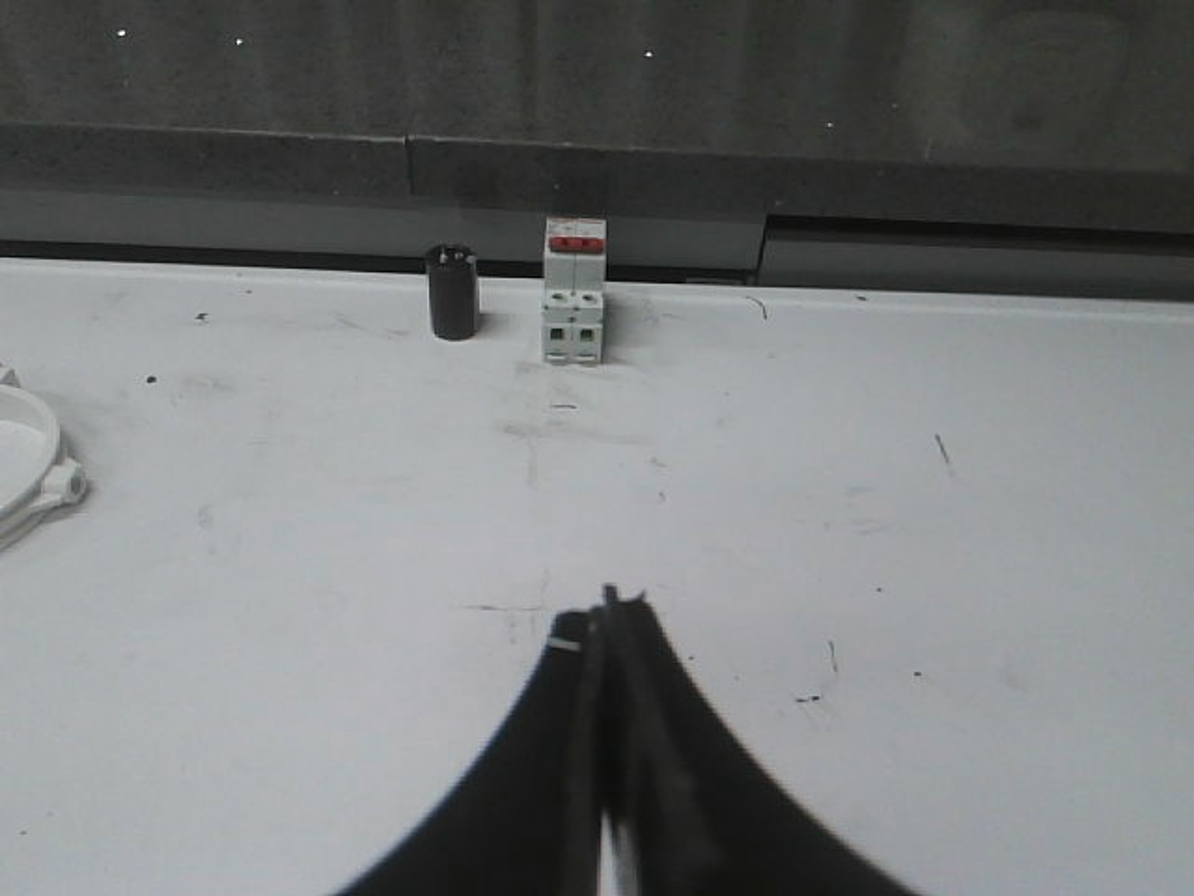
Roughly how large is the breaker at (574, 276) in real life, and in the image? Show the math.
Real span ≈ 8.3 cm
Opposite edges: (574, 219), (574, 361)
Span in the image = 361 − 219 = 142 px
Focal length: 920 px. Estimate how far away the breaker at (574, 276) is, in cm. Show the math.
Distance = focal length × real span / span in the image = 920 × 8.3 / 142 = 53.8 cm
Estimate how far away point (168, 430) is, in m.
0.494
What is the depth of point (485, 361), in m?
0.551
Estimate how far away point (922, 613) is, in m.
0.419
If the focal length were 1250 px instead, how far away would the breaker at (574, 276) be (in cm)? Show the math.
Distance = focal length × real span / span in the image = 1250 × 8.3 / 142 = 73.1 cm
